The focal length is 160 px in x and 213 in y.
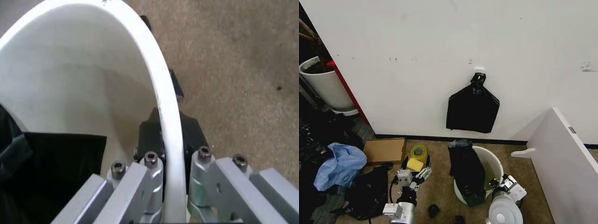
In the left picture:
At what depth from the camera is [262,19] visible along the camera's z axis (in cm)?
33.9

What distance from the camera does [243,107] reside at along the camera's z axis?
31.9 centimetres

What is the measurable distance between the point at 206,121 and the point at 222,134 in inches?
1.39

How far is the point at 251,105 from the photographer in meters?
0.31

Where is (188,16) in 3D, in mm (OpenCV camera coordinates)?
(95, -178, 403)

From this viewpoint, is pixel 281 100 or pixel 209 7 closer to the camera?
pixel 281 100

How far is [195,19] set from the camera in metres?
0.40

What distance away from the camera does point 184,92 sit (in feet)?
1.21

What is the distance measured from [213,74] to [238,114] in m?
0.08

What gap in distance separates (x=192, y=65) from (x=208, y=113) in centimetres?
9.3

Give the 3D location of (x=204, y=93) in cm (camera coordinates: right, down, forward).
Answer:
(11.8, -3.0, 35.2)

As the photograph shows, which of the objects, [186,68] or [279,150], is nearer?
[279,150]

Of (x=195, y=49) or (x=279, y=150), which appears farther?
(x=195, y=49)

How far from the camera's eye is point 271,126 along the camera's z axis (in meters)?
0.29

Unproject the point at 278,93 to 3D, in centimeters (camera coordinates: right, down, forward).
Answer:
(23.8, -2.6, 30.1)

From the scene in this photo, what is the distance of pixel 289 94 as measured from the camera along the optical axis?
0.29 metres

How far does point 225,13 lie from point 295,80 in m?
0.17

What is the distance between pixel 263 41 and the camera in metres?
0.33

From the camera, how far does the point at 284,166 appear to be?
274 millimetres

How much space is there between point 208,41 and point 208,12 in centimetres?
5.7

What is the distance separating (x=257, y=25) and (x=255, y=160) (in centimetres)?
20.8
